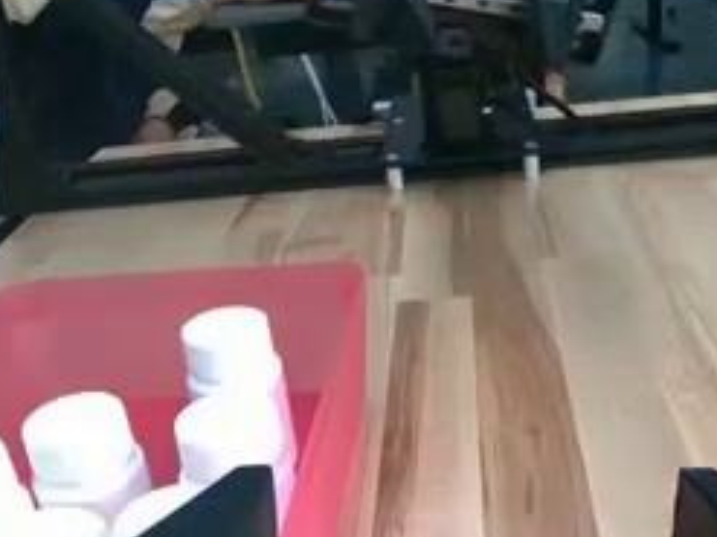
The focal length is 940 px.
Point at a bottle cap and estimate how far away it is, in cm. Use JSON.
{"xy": [230, 436], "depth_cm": 31.5}
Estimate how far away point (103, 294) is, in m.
0.46
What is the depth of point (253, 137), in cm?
75.2
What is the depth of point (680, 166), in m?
0.72
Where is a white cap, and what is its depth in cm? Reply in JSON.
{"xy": [224, 335], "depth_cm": 35.7}
